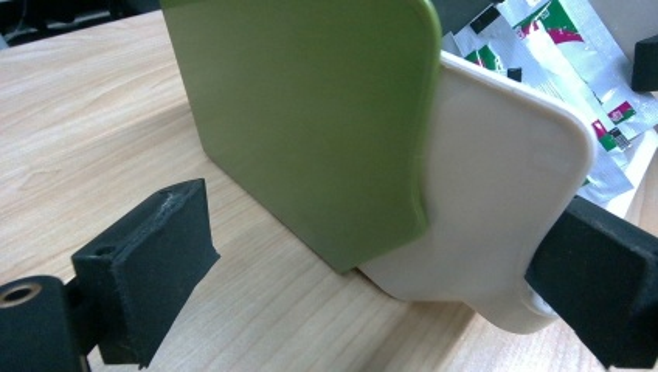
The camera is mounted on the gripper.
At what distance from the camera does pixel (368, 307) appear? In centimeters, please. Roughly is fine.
15 centimeters.
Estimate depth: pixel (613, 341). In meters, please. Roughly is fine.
0.06 meters.
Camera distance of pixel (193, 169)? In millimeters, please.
207 millimeters.
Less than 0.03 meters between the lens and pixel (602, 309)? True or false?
False.
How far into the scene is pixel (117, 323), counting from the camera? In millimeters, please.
64 millimeters.
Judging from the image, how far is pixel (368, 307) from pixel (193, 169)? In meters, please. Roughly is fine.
0.13 meters.
